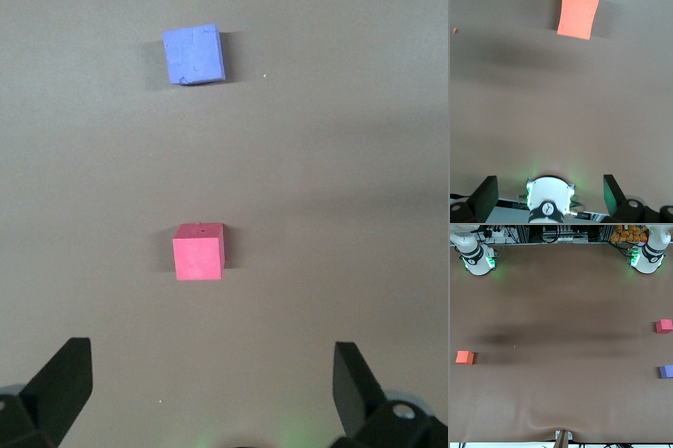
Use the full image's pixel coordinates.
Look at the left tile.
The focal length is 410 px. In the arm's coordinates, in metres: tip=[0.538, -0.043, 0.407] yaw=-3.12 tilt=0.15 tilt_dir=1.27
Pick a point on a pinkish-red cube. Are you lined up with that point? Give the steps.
Pinkish-red cube: at (199, 253)
Going straight down, the gripper lands at: (245, 185)
Gap right in the picture ≈ -0.059 m
Gap up in the picture ≈ -0.080 m
Picture right, in the arm's axes = (cos(yaw), sin(yaw)) = (cos(-3.12), sin(-3.12)) = (-1.000, -0.022)
Picture up, in the arm's axes = (-sin(yaw), cos(yaw)) = (0.022, -1.000)
Move = gap right * picture right + gap up * picture up = -0.059 * (-1.000, -0.022) + (-0.080) * (0.022, -1.000) = (0.057, 0.081) m
Target = tip + move = (0.538, -0.043) + (0.057, 0.081) = (0.595, 0.038) m
Length of the move = sqrt(0.057^2 + 0.081^2) = 0.099 m
Lined up (within 0.02 m)? 0.099 >= 0.02, so no
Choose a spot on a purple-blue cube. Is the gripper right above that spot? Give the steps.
Purple-blue cube: at (194, 53)
Going straight down, the gripper lands at: (245, 185)
Gap right in the picture ≈ -0.054 m
Gap up in the picture ≈ 0.164 m
Picture right, in the arm's axes = (cos(yaw), sin(yaw)) = (cos(-3.12), sin(-3.12)) = (-1.000, -0.022)
Picture up, in the arm's axes = (-sin(yaw), cos(yaw)) = (0.022, -1.000)
Move = gap right * picture right + gap up * picture up = -0.054 * (-1.000, -0.022) + 0.164 * (0.022, -1.000) = (0.058, -0.163) m
Target = tip + move = (0.538, -0.043) + (0.058, -0.163) = (0.596, -0.206) m
Length of the move = sqrt(0.058^2 + (-0.163)^2) = 0.173 m
Lined up (within 0.02 m)? 0.173 >= 0.02, so no
